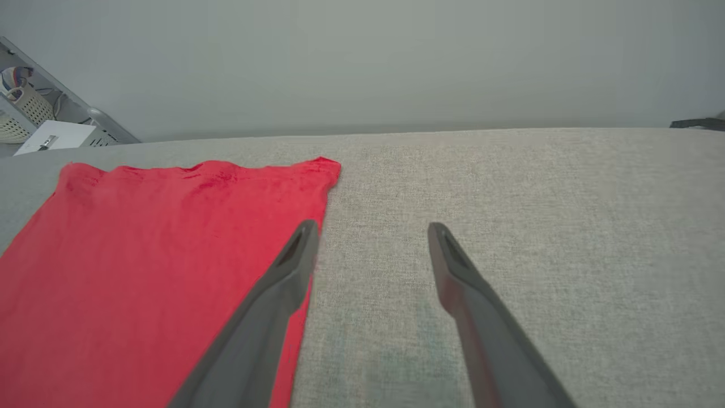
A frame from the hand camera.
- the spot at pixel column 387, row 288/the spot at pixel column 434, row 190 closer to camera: the spot at pixel column 387, row 288
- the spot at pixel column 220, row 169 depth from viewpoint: 0.262 meters
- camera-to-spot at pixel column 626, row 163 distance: 0.223 meters
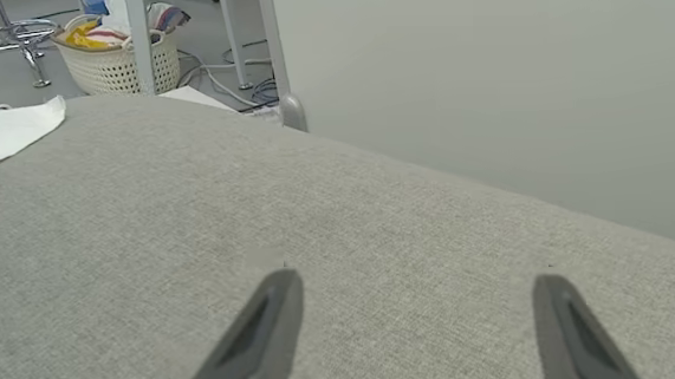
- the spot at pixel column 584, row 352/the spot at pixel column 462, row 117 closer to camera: the spot at pixel column 584, row 352
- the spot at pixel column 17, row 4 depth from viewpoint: 2.647 meters
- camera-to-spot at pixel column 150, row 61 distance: 1.259 meters
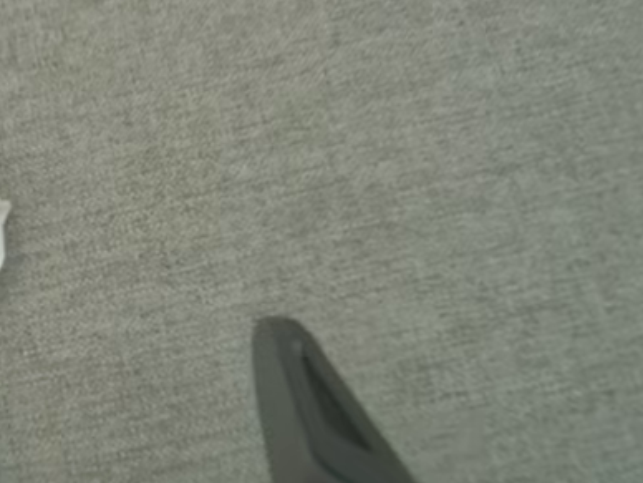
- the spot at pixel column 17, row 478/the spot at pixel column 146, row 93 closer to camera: the spot at pixel column 17, row 478
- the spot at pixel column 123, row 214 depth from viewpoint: 0.143 meters
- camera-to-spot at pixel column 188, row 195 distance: 0.145 meters
